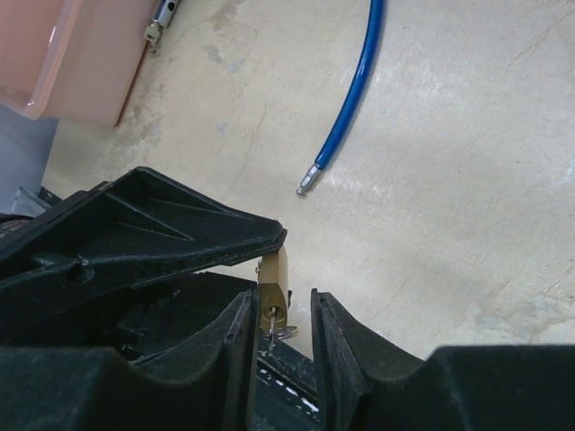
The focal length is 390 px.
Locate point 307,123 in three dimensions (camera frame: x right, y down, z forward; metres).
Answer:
(0.020, -0.092, 0.391)

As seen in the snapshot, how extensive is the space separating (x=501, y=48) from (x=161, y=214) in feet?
0.957

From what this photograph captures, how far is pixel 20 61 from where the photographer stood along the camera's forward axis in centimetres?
41.3

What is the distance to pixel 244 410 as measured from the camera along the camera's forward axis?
0.331 ft

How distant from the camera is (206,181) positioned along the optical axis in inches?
17.82

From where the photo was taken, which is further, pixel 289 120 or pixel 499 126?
pixel 289 120

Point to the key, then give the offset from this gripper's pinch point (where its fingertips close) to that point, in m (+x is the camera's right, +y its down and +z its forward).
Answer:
[271, 327], offset (-0.006, 0.019, 0.016)

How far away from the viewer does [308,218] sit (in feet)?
1.249

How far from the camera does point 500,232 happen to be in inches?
11.62

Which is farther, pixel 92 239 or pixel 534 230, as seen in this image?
pixel 534 230

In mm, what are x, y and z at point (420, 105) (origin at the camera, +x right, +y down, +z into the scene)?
(115, -95, 334)

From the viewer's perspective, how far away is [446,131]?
0.322 m

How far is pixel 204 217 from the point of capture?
0.583 ft

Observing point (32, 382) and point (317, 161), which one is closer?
point (32, 382)

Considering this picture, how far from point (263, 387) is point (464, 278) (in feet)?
0.717

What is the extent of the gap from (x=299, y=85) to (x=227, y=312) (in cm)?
33.1

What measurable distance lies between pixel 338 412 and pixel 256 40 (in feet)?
1.390

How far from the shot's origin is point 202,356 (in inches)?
3.00
